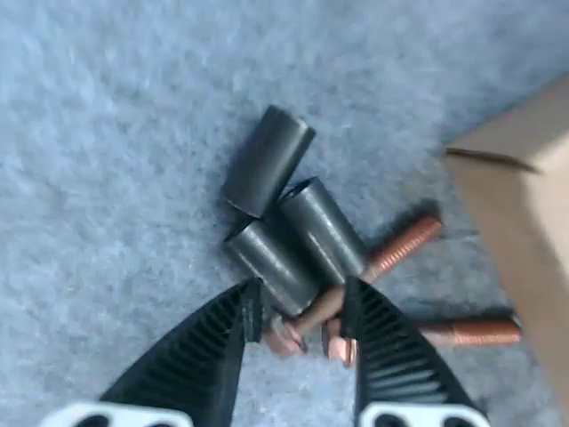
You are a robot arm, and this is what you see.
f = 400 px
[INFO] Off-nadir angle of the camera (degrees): 12 degrees
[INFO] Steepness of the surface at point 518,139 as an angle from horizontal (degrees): 88 degrees
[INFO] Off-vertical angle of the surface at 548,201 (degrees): 76 degrees
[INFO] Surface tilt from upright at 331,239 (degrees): 88 degrees
